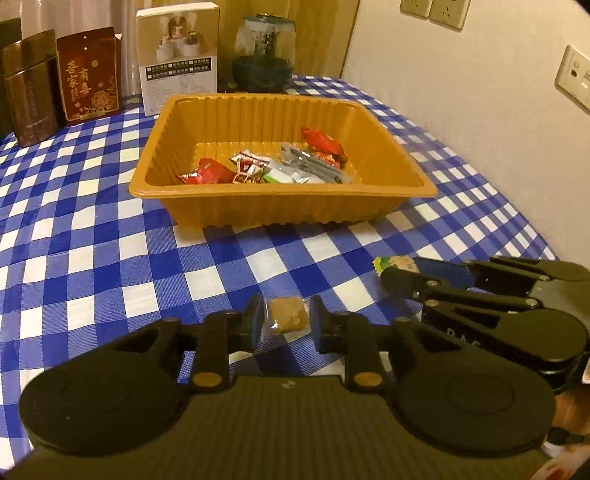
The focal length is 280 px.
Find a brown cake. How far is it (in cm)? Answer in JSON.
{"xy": [288, 316], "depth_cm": 14.8}
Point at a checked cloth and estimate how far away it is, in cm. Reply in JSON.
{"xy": [92, 259], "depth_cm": 20.2}
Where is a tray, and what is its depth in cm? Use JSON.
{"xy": [284, 207], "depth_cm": 23.6}
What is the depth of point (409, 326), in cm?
8.7
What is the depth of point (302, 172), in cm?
28.4
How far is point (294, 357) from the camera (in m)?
0.181
